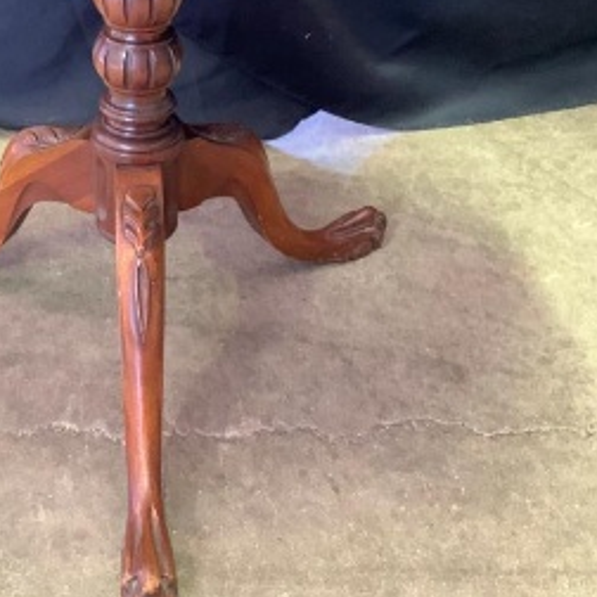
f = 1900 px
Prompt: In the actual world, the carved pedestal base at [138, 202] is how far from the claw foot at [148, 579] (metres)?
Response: 0.28 meters

